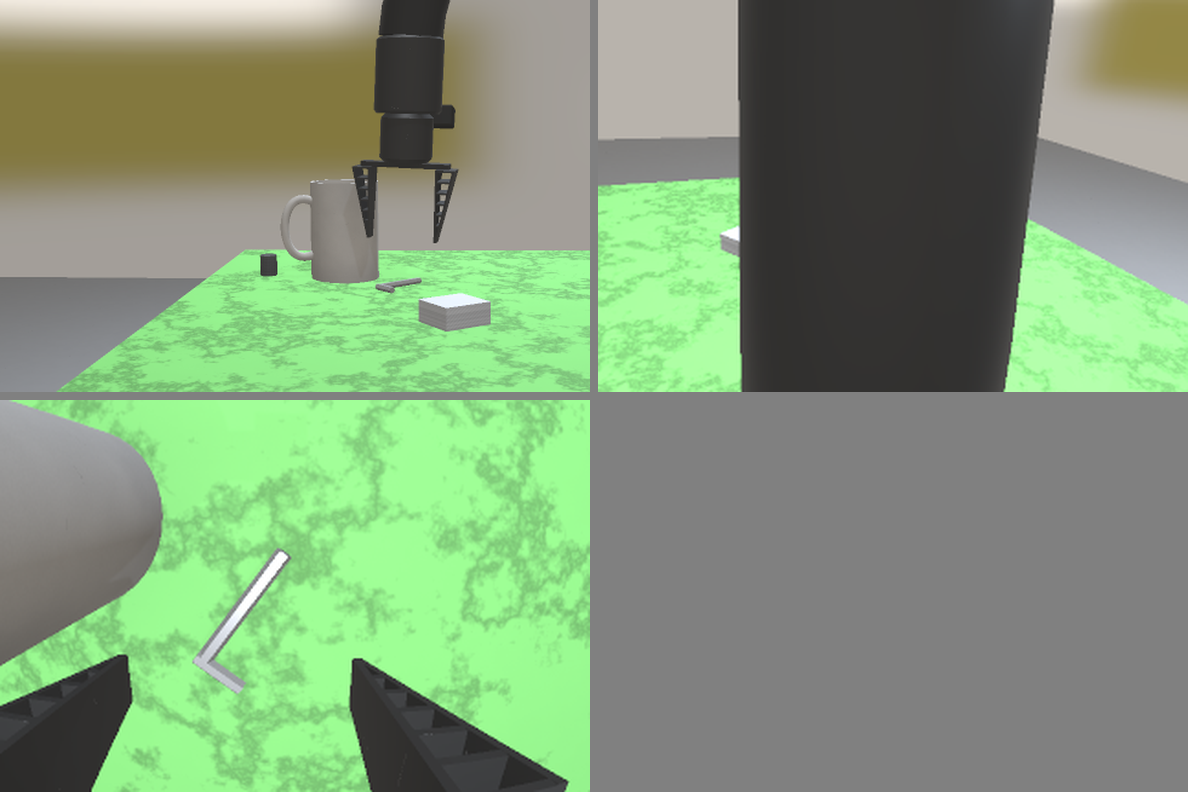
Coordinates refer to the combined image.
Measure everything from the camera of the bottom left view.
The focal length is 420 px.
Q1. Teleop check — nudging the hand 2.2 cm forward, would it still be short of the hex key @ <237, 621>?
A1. yes

